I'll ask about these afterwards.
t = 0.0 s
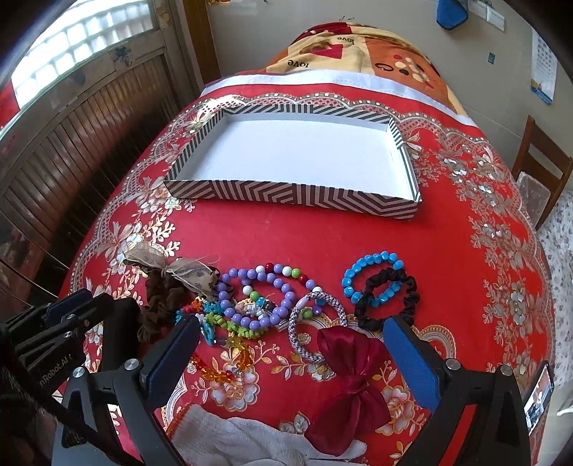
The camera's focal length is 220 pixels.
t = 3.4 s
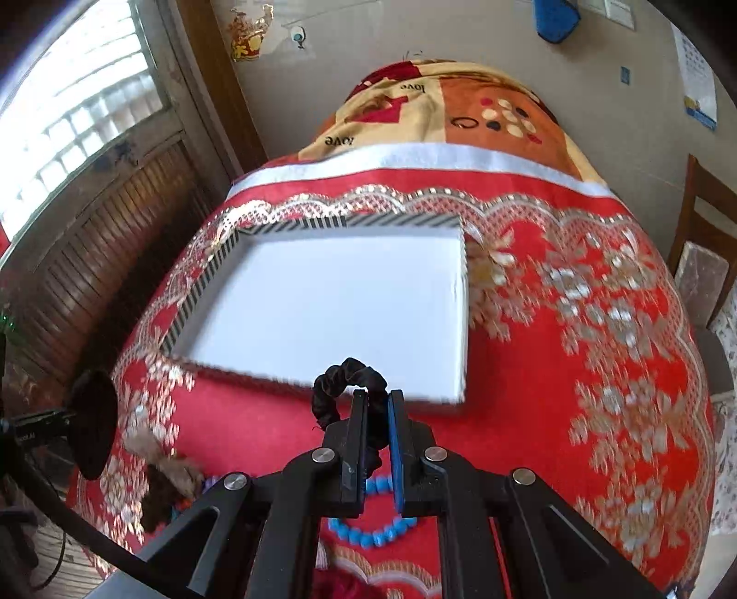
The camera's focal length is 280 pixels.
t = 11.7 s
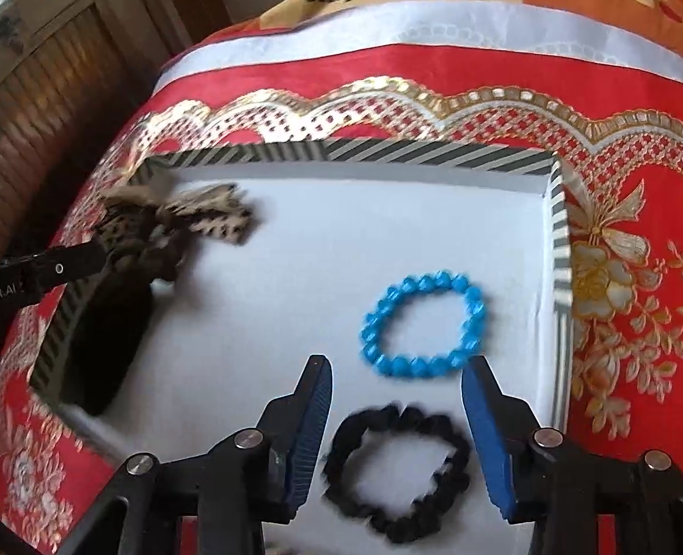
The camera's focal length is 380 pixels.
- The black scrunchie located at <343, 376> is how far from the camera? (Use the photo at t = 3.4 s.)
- Roughly 0.129 metres
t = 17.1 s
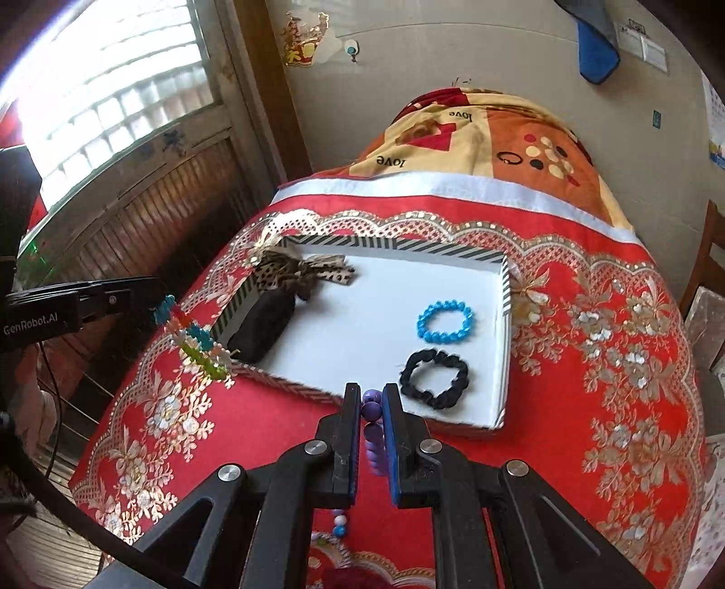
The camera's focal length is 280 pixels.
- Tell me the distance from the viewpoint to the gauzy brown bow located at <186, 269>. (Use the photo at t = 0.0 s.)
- Roughly 0.198 metres
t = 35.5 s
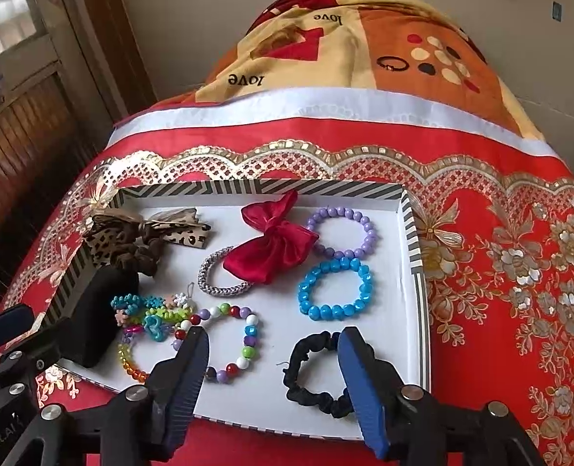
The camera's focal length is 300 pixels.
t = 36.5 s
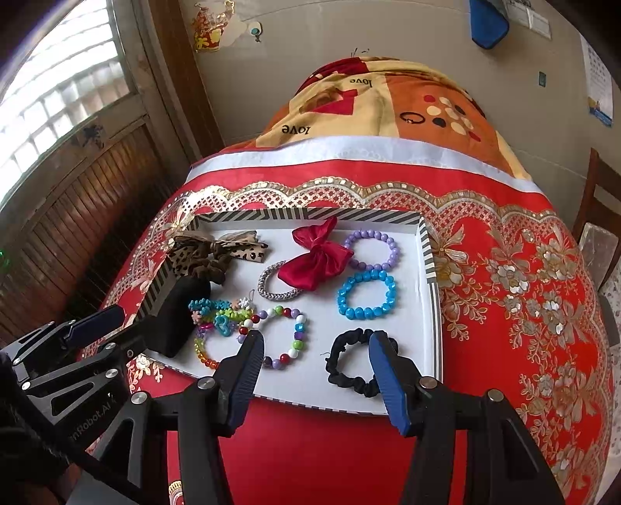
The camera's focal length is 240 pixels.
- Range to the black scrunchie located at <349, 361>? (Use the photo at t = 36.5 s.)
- Roughly 0.206 metres
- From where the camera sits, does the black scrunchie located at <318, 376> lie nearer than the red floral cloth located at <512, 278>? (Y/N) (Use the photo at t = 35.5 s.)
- Y
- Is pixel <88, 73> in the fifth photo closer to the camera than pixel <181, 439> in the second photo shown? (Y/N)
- N
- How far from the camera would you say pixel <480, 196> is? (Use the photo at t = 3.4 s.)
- Roughly 0.333 metres
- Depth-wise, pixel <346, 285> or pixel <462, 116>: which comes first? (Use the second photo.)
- Pixel <346, 285>
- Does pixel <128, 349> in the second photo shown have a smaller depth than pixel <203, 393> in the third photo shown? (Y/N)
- N
